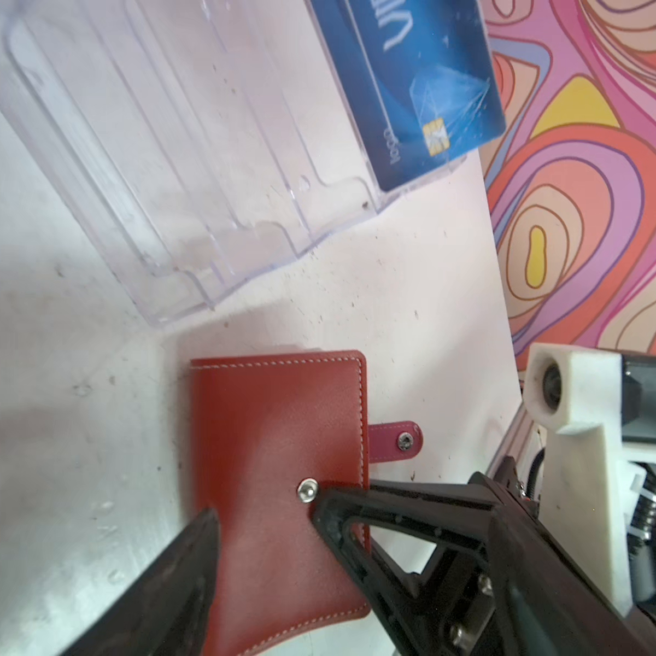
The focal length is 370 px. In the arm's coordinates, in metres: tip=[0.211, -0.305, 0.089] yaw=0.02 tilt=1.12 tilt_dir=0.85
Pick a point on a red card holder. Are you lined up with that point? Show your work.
Red card holder: pixel (275, 432)
Spot straight below the gripper: (183, 502)
Offset right in the picture ≈ 0.018 m
Offset up in the picture ≈ 0.023 m
Picture right, in the arm's axes = (cos(yaw), sin(yaw)) = (cos(0.02), sin(0.02)) = (1.000, 0.020)
Picture up, in the arm's axes = (-sin(yaw), cos(yaw)) = (-0.020, 1.000)
Move = offset right × picture right + offset up × picture up = 0.018 × (1.000, 0.020) + 0.023 × (-0.020, 1.000) = (0.018, 0.023) m
Goal = tip + move = (0.211, -0.305) + (0.018, 0.023) = (0.229, -0.282) m
Distance to move = √(0.018² + 0.023²) = 0.029 m
Lined up (within 0.02 m)? 0.029 ≥ 0.02, so no
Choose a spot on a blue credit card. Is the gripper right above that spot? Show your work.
Blue credit card: pixel (422, 96)
Spot straight below the gripper: (183, 502)
Offset right in the picture ≈ 0.025 m
Offset up in the picture ≈ 0.139 m
Picture right, in the arm's axes = (cos(yaw), sin(yaw)) = (cos(0.02), sin(0.02)) = (1.000, 0.020)
Picture up, in the arm's axes = (-sin(yaw), cos(yaw)) = (-0.020, 1.000)
Move = offset right × picture right + offset up × picture up = 0.025 × (1.000, 0.020) + 0.139 × (-0.020, 1.000) = (0.022, 0.140) m
Goal = tip + move = (0.211, -0.305) + (0.022, 0.140) = (0.233, -0.165) m
Distance to move = √(0.022² + 0.140²) = 0.142 m
Lined up (within 0.02 m)? 0.142 ≥ 0.02, so no
